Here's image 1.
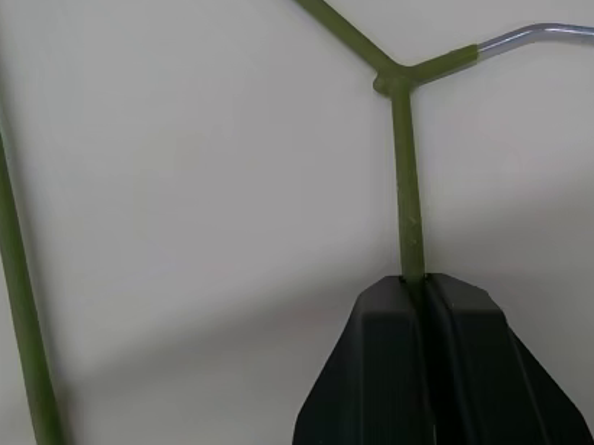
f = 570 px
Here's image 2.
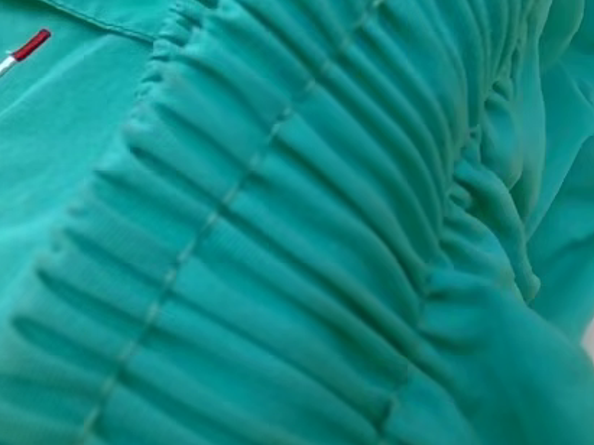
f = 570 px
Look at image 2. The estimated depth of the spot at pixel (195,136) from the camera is 72 mm.
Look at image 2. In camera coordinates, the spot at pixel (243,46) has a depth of 76 mm.
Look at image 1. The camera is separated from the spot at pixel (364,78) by 114 mm.
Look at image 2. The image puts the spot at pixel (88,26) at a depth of 174 mm.
